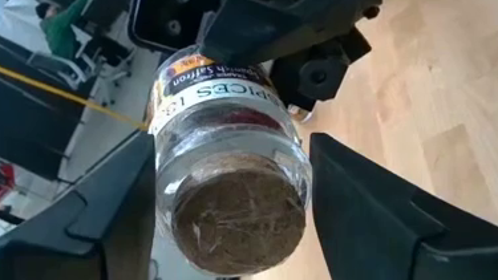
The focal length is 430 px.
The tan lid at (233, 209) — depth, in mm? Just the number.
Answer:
89
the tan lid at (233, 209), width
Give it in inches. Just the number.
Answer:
1.1
